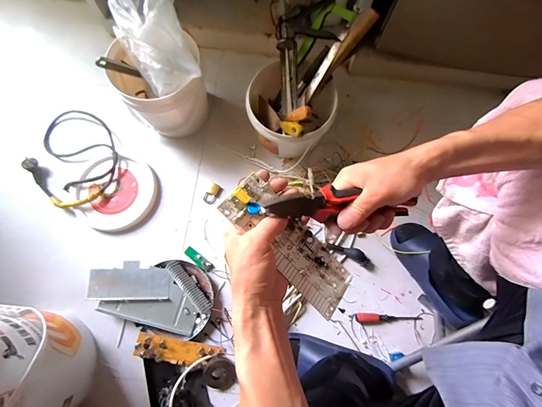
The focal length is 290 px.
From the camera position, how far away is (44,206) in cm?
78.8

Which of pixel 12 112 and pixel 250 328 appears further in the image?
pixel 12 112

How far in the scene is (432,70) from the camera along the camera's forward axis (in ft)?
2.822

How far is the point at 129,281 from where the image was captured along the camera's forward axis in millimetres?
721

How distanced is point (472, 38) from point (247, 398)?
1243mm

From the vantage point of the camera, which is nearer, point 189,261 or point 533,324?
point 533,324

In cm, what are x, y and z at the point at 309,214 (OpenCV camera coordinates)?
(4.5, 1.3, 33.5)

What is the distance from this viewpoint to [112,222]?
0.788 metres

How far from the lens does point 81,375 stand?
25.60 inches

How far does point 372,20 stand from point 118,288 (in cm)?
85.1

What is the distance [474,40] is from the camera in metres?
0.987

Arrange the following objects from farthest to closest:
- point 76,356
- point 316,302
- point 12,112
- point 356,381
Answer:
point 12,112, point 76,356, point 356,381, point 316,302

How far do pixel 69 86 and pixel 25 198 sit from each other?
0.414 m

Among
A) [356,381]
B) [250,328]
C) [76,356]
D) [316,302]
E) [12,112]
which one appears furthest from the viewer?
[12,112]

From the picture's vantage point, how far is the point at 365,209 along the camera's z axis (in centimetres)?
32.4

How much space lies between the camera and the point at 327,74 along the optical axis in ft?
2.342

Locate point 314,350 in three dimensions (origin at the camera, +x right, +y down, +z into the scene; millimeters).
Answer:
(101, 340, 665)

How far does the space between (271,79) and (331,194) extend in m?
0.600

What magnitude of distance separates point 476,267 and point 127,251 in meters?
0.782

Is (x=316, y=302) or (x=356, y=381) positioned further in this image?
(x=356, y=381)

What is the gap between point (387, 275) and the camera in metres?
0.760

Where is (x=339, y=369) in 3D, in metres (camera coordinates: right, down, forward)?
(0.133, 0.320, 0.554)

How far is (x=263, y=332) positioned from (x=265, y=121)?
2.056 feet
